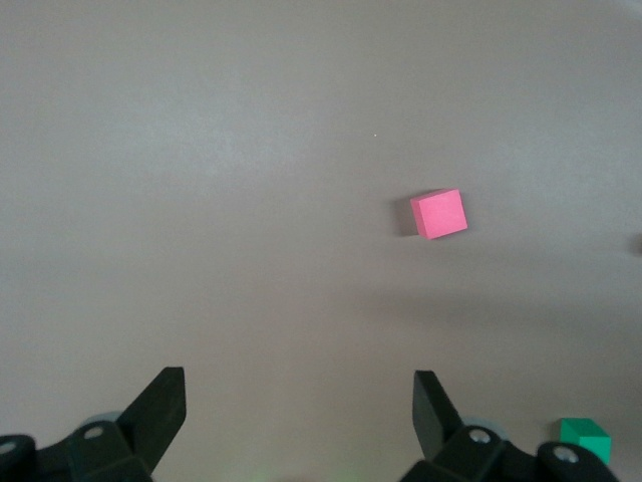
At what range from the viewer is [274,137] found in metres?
0.61

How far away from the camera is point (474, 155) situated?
1.982 feet

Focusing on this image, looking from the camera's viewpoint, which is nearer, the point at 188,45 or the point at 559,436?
the point at 188,45

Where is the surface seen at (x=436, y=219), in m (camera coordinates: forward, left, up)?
(0.564, -0.163, 0.038)

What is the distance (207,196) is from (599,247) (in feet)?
2.09

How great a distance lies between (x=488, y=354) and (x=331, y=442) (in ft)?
1.03

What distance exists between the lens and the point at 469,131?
59.9 cm

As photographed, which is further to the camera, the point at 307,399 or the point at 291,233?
the point at 307,399

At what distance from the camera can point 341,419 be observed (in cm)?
68.1

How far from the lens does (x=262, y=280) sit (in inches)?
25.46

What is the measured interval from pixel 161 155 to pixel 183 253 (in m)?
0.16

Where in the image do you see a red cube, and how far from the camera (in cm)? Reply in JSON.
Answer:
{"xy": [440, 213], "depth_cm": 56.2}

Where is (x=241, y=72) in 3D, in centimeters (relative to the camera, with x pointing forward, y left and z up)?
(59.7, 12.8, 26.6)

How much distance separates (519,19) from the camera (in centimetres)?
57.1

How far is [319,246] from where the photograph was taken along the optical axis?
635 mm

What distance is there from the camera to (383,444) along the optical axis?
0.69 metres

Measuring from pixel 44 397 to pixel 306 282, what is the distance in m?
0.52
